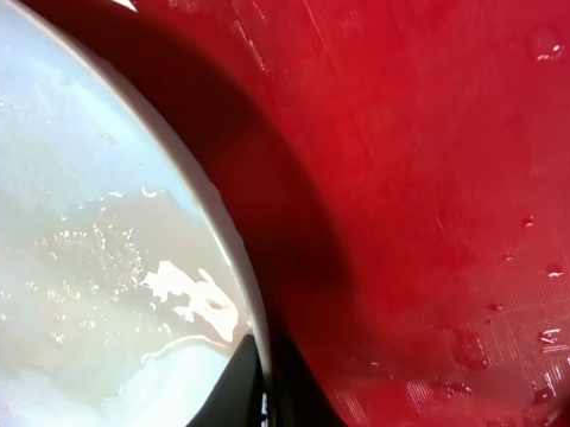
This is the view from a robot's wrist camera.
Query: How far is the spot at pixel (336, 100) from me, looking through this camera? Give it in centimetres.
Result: 7.7 cm.
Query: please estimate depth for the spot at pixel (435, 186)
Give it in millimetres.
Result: 78 mm.
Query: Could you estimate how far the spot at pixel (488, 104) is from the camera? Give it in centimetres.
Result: 7.0 cm.
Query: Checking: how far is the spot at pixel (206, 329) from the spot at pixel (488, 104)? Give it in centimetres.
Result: 7.9 cm.
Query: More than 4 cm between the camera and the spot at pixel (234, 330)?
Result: Yep.
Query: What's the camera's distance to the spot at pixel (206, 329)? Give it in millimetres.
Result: 96 mm.
